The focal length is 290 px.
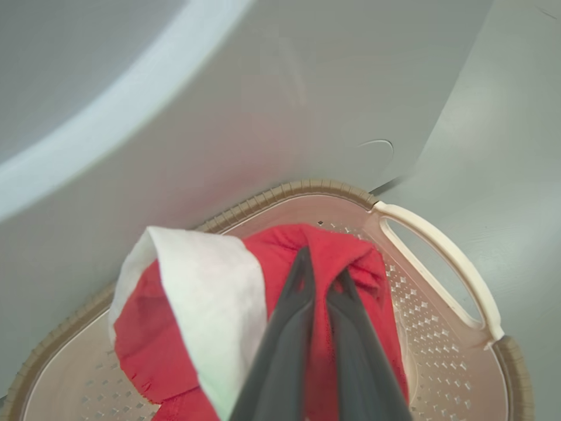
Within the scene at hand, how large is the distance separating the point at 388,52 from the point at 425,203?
9.58 inches

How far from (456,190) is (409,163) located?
0.117 m

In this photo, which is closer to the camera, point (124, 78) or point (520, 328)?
point (124, 78)

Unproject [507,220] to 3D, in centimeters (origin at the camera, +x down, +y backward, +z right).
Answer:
(1.3, -30.2, 26.5)

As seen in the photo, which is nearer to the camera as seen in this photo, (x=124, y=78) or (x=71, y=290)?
(x=124, y=78)

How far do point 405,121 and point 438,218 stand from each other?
17.7cm

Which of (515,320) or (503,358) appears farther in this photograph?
(515,320)

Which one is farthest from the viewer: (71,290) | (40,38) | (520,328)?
(520,328)

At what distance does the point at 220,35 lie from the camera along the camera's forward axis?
78mm

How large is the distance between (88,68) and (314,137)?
0.091 metres

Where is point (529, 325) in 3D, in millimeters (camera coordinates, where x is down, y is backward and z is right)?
(115, -252, 245)

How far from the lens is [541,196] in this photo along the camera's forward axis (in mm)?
316

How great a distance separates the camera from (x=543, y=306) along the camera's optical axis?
0.259 m

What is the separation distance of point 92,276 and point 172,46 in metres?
0.128

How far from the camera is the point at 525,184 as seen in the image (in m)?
0.324

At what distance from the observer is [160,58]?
0.265 feet

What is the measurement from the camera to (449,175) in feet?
1.083

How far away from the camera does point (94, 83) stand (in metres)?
0.083

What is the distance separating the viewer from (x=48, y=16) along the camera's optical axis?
0.073m

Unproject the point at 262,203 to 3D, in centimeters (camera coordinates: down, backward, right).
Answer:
(-0.4, -16.0, -1.0)

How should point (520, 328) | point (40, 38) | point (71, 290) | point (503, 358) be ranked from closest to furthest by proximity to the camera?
point (40, 38) → point (503, 358) → point (71, 290) → point (520, 328)

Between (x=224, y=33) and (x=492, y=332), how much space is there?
5.89 inches

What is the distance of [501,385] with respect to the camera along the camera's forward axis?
4.41 inches
